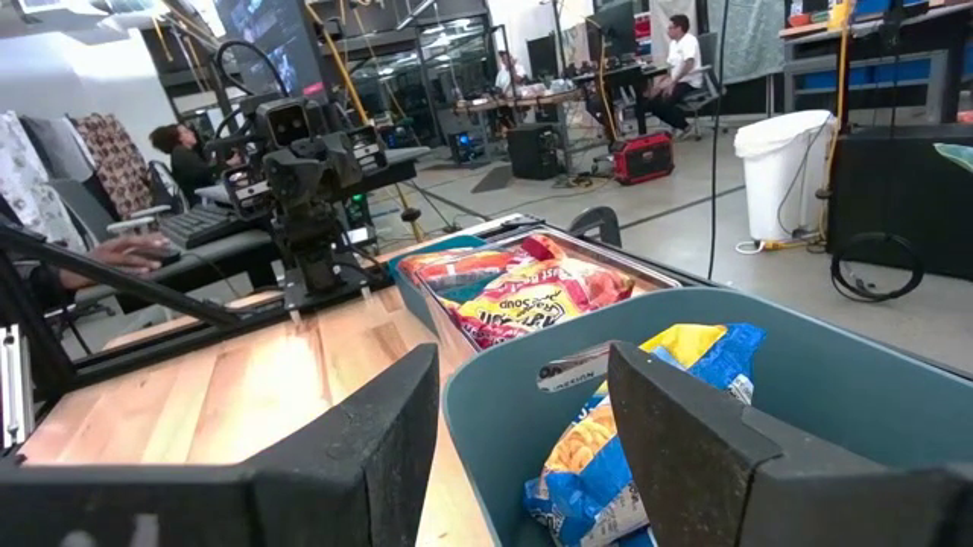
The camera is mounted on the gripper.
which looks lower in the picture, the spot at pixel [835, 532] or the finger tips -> the spot at pixel [835, 532]
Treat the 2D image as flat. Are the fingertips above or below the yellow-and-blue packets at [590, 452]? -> above
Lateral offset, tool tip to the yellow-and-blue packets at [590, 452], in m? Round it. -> 0.04 metres right
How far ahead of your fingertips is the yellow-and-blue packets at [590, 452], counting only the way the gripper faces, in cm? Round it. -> 7 centimetres
